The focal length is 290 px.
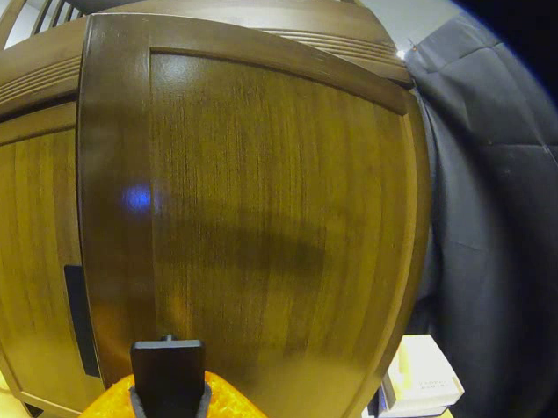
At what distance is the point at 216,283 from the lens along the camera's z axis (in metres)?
0.129

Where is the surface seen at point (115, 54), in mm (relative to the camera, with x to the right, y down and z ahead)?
(-69, -94, 106)

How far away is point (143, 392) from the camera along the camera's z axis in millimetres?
83

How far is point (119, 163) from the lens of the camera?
0.356 ft

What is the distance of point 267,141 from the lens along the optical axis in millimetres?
129

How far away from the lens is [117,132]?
108 mm

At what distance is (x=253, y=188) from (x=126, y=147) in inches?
2.41

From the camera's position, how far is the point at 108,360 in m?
0.105

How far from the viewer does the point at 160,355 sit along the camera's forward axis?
9.0cm

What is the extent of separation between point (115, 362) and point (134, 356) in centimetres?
4.0

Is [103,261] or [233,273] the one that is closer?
[103,261]

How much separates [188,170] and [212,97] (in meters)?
0.042

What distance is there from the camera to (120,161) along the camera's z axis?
0.357ft

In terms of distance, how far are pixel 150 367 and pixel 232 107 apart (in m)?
0.135

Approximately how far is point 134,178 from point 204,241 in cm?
4.6

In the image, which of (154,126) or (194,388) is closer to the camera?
(194,388)

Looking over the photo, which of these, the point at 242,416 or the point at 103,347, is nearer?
the point at 242,416

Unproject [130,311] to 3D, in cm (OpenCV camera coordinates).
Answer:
(-6.9, 5.5, 11.2)

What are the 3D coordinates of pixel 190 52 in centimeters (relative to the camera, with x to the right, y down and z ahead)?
(-3.4, -9.1, 11.7)

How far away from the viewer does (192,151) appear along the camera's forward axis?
12.1 centimetres

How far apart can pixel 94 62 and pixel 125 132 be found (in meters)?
0.050
